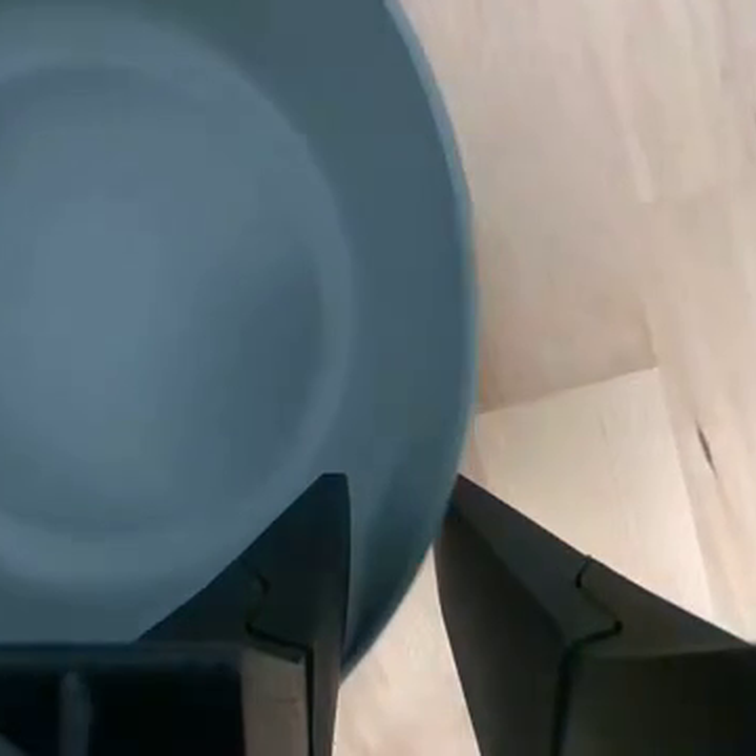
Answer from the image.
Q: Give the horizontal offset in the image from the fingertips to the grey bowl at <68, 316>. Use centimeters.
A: 6.9 cm to the left
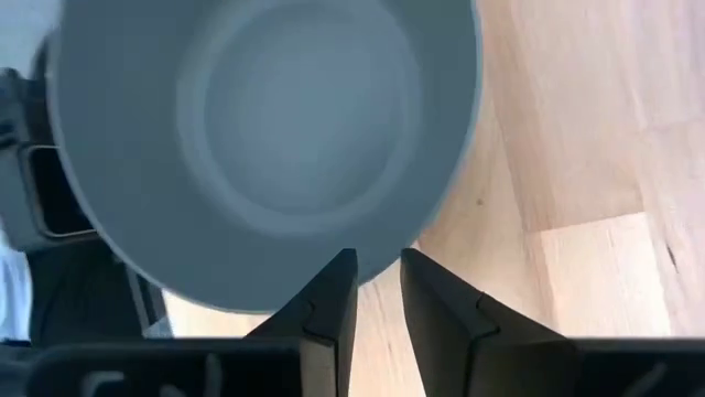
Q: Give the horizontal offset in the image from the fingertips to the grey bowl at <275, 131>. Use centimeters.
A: 4.7 cm to the left
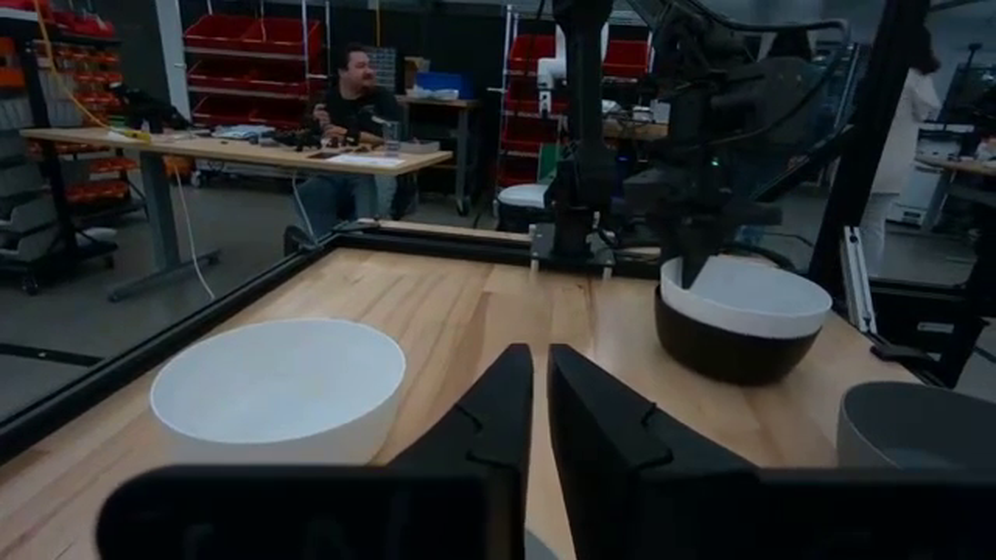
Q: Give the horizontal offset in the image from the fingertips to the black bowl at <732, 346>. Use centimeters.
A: 20.1 cm to the right
